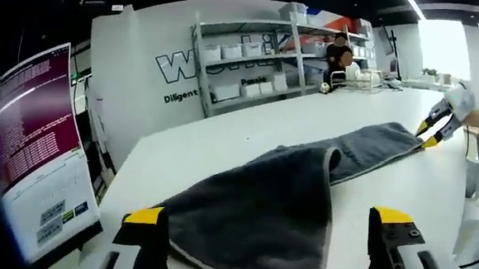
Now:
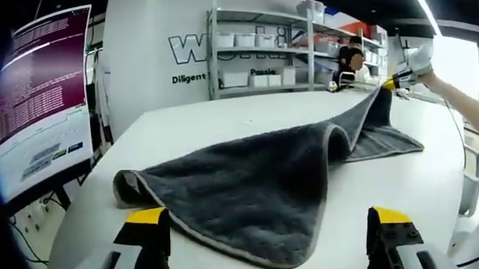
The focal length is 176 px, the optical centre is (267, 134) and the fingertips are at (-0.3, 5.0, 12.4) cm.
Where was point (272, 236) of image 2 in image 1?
[284, 263]
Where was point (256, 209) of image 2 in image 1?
[266, 238]
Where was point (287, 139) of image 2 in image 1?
[289, 165]
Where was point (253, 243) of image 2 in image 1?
out of view
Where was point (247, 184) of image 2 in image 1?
[254, 214]
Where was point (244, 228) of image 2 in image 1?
[257, 258]
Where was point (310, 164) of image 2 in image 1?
[314, 189]
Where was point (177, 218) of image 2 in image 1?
[191, 256]
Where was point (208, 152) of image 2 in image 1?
[211, 183]
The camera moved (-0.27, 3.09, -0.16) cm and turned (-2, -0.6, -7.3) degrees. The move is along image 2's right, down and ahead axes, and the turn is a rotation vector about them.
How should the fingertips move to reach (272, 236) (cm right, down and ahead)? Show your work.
Same point in image 1: (284, 263)
Lens distortion: too large to triangulate
Estimated depth ≈ 15.7 cm
Right of the camera ≈ 0.5 cm
Down from the camera ≈ 10.4 cm
From the fingertips = (right, down, depth) - fingertips = (0.5, 10.4, 15.7) - (-0.3, 5.0, 12.4) = (0.8, 5.4, 3.3) cm
If I closed now, would that point be between the fingertips? no
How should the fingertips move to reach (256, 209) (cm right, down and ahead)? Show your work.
Same point in image 1: (266, 238)
Lens distortion: too large to triangulate
Estimated depth ≈ 19.5 cm
Right of the camera ≈ -1.3 cm
Down from the camera ≈ 8.9 cm
From the fingertips = (right, down, depth) - fingertips = (-1.3, 8.9, 19.5) - (-0.3, 5.0, 12.4) = (-1.0, 3.9, 7.1) cm
If I closed now, would that point be between the fingertips? no
